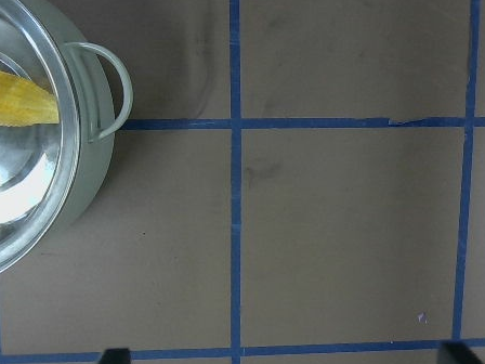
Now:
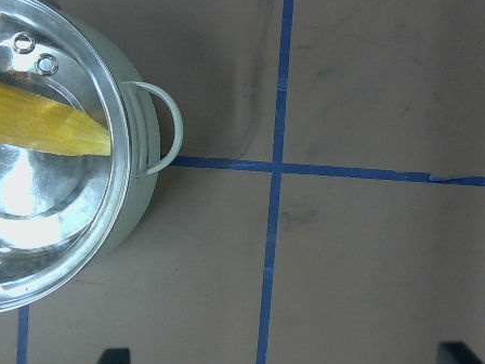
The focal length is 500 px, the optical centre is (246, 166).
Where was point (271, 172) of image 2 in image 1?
[230, 129]
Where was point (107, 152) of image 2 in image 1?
[57, 119]
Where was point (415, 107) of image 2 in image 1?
[369, 52]
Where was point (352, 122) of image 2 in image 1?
[308, 72]
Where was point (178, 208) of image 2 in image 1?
[139, 172]
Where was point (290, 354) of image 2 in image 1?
[264, 307]
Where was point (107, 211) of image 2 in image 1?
[61, 179]
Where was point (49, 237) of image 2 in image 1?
[6, 212]
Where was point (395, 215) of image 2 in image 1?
[357, 162]
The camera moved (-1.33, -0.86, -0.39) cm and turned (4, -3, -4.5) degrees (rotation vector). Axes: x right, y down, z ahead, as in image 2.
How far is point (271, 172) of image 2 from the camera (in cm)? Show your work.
In image 1: (230, 129)
Lens distortion: small
Without the rotation = (230, 129) rotated by (-4, 3, 4.5) degrees = (258, 164)
Shift in x = 258 − 271 = -13 px
Pixels from centre = 258 − 246 = 12 px
Depth = (focal length × move right − pixels from centre × move ahead) ÷ shift = (500 × (-1.33) − 12 × (-0.39)) ÷ (-13) = (-665 − (-4.68)) ÷ (-13) = -660.32 ÷ (-13) = 50.8 cm
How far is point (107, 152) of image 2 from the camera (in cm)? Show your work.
In image 1: (57, 119)
Lens distortion: small
Without the rotation = (57, 119) rotated by (-4, 3, 4.5) degrees = (90, 141)
Shift in x = 90 − 107 = -17 px
Pixels from centre = 90 − 246 = -156 px
Depth = (focal length × move right − pixels from centre × move ahead) ÷ shift = (500 × (-1.33) − (-156) × (-0.39)) ÷ (-17) = (-665 − 60.84) ÷ (-17) = -725.84 ÷ (-17) = 42.7 cm
